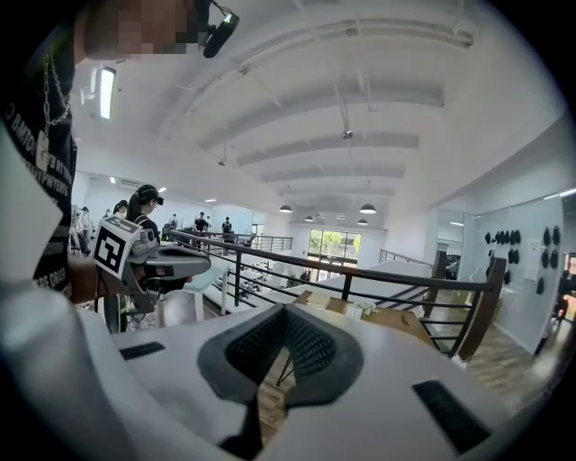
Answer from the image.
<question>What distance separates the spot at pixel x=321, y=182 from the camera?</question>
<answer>215.4 inches</answer>
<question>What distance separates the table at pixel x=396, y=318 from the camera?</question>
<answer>29.2 inches</answer>
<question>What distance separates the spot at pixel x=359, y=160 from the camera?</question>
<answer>143.0 inches</answer>
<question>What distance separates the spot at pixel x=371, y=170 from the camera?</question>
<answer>154.2 inches</answer>
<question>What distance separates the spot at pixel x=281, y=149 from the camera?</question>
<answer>145.1 inches</answer>
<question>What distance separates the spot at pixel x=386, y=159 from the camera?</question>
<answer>126.4 inches</answer>
